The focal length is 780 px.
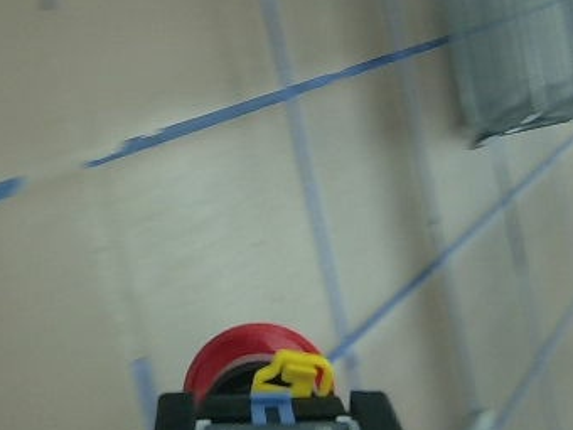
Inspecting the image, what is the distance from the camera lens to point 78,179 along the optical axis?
499 millimetres

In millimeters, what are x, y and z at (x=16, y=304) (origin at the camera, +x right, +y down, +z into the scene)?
(-161, 53, 457)

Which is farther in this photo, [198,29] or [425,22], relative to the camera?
[425,22]

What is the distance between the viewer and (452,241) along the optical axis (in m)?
0.95

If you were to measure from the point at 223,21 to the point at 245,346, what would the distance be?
482mm

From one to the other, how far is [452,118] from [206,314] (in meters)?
0.51

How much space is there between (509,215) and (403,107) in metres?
0.30

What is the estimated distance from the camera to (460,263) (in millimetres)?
948

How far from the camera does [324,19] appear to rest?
0.75 m

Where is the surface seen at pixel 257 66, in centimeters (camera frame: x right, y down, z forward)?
(-2.5, -12.7, 66.3)

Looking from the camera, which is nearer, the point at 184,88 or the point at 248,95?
the point at 184,88

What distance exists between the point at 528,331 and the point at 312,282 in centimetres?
51.6

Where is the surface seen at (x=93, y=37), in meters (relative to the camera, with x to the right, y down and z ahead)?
(-0.131, -0.120, 0.517)

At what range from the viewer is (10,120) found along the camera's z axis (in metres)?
0.46

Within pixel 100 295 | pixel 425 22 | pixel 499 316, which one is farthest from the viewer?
pixel 499 316

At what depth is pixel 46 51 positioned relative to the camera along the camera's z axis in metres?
0.48

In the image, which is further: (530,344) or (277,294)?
(530,344)

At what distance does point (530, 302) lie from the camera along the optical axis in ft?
3.70

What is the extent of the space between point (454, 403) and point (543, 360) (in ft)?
0.94

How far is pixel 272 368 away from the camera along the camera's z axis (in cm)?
16.8

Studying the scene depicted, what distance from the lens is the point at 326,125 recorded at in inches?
29.11

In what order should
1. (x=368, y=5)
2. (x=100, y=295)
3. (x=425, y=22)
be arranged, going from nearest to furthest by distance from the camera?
1. (x=100, y=295)
2. (x=368, y=5)
3. (x=425, y=22)

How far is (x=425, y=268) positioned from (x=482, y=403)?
0.20 metres
